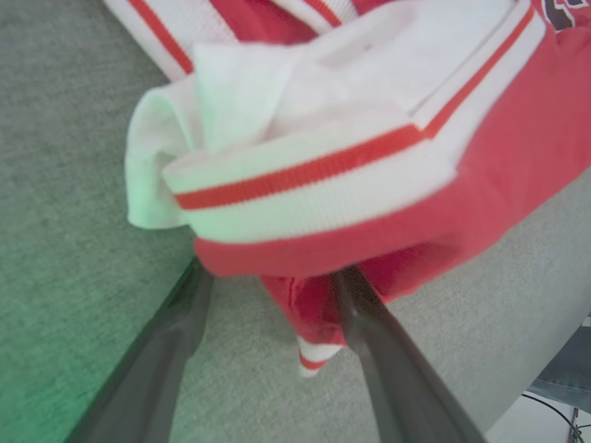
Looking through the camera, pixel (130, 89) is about 0.077 metres away.
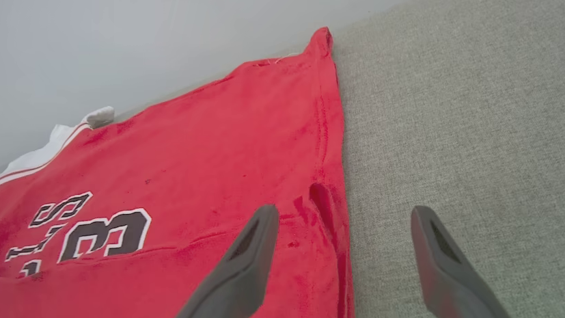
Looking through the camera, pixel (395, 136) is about 0.204 metres away.
